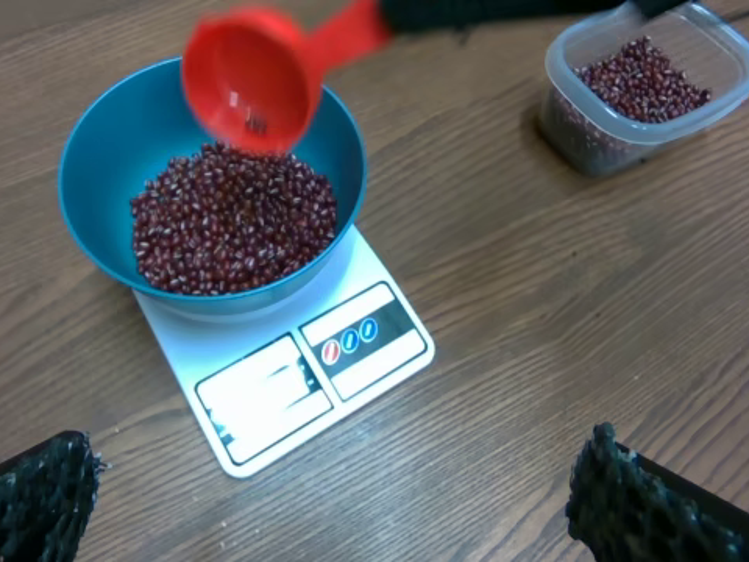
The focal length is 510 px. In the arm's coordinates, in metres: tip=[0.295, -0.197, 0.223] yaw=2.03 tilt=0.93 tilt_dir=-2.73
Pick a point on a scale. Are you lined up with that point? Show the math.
Scale: pixel (309, 367)
Going straight down, the gripper lands at: (315, 516)
Error right in the picture: about -0.007 m
Error up in the picture: about 0.084 m
Picture right, in the arm's axes = (cos(yaw), sin(yaw)) = (cos(2.03), sin(2.03)) = (-0.443, 0.896)
Picture up, in the arm's axes = (-sin(yaw), cos(yaw)) = (-0.896, -0.443)
Move = error right * picture right + error up * picture up = -0.007 * (-0.443, 0.896) + 0.084 * (-0.896, -0.443) = (-0.072, -0.043) m
Target = tip + move = (0.295, -0.197) + (-0.072, -0.043) = (0.223, -0.240) m
Length of the move = sqrt((-0.072)^2 + (-0.043)^2) = 0.084 m
Lined up (within 0.02 m)? 0.084 >= 0.02, so no
